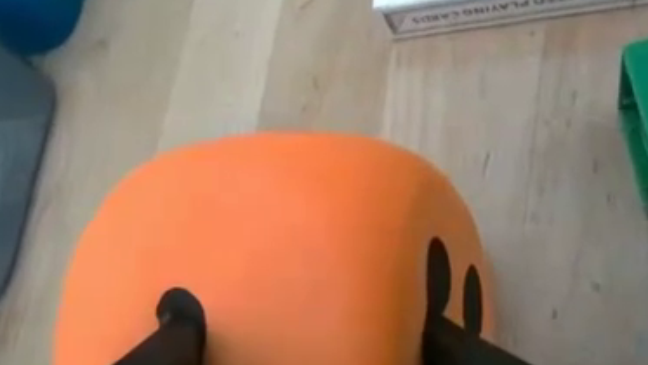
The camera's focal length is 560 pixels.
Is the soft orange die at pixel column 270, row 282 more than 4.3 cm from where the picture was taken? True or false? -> True
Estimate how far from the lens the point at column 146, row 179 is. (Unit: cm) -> 10.4
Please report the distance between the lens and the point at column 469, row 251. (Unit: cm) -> 12.4
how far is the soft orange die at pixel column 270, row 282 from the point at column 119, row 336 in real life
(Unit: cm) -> 3.1
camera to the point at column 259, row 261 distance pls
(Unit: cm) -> 8.9
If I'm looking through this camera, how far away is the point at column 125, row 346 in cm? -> 9.3
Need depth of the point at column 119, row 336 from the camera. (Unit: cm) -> 9.4
